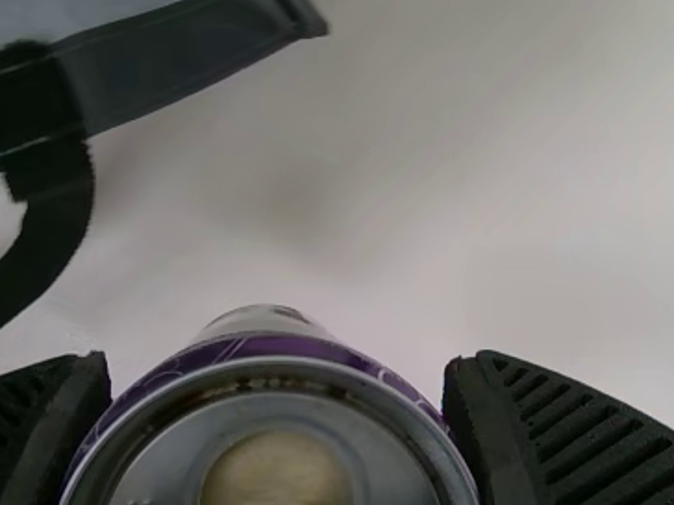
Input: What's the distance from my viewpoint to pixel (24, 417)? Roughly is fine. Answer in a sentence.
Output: The depth is 97 millimetres.
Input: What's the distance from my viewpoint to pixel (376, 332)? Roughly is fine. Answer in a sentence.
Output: The depth is 363 millimetres.
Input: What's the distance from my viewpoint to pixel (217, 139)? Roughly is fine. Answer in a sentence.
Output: The depth is 375 millimetres.
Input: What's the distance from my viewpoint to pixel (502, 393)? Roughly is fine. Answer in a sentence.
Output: The depth is 104 millimetres.
